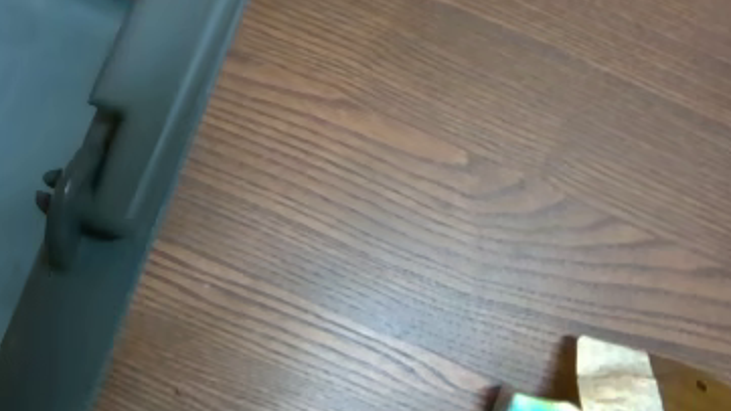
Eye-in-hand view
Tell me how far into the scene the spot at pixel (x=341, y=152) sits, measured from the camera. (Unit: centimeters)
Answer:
Approximately 40 cm
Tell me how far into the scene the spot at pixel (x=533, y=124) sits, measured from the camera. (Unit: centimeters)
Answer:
Approximately 43 cm
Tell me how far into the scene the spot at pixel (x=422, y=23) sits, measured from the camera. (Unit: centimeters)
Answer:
Approximately 42 cm
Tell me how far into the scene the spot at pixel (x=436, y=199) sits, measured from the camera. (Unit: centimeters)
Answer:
Approximately 40 cm
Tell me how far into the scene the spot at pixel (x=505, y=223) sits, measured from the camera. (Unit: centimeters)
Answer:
Approximately 41 cm
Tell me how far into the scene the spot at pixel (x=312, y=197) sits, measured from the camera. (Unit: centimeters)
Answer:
Approximately 39 cm
